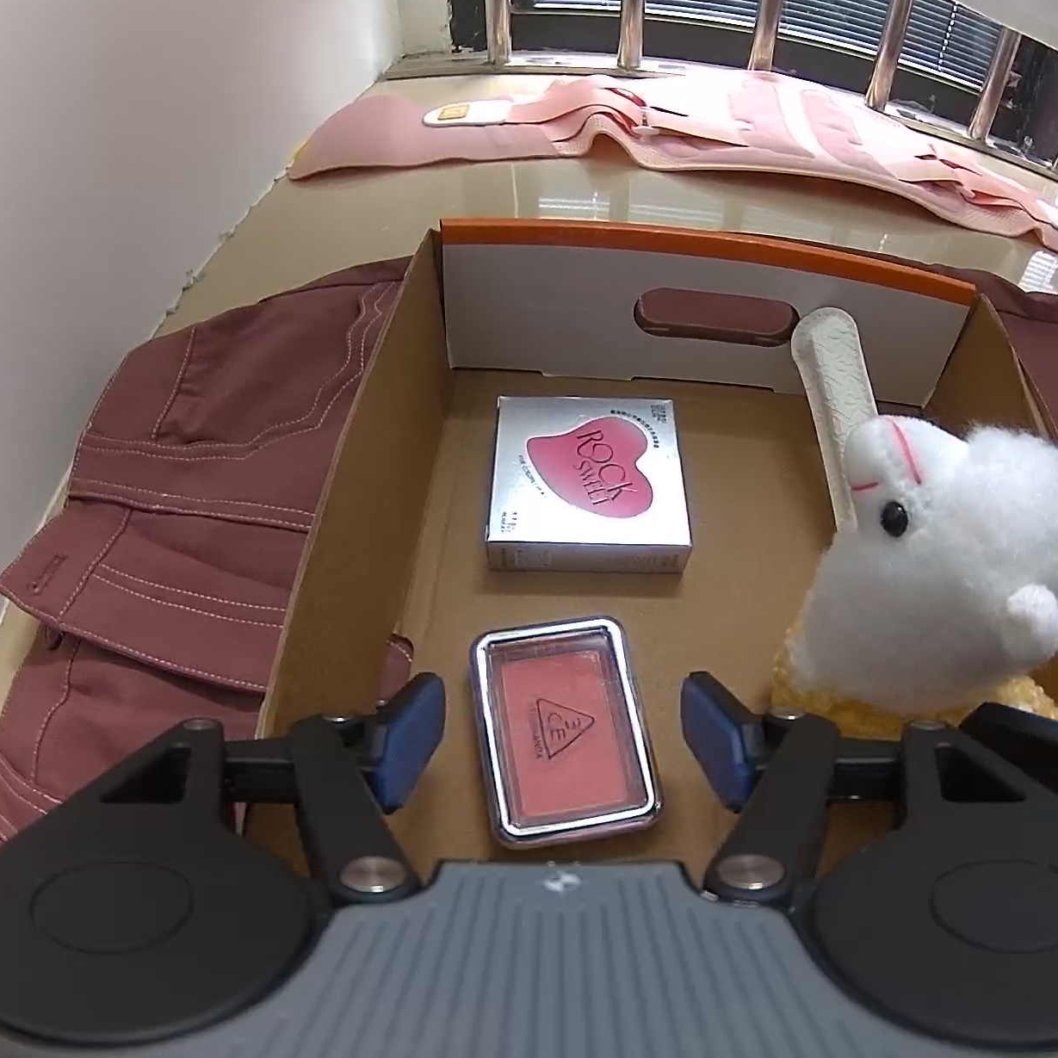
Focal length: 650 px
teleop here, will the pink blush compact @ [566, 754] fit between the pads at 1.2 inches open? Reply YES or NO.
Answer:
NO.
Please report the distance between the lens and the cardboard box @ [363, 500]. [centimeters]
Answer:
17.6
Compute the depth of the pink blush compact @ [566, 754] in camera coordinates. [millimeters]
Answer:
176
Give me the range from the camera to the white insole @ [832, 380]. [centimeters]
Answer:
22.2
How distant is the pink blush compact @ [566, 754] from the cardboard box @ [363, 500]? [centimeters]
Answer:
9.2
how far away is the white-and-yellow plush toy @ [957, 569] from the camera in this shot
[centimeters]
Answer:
10.4
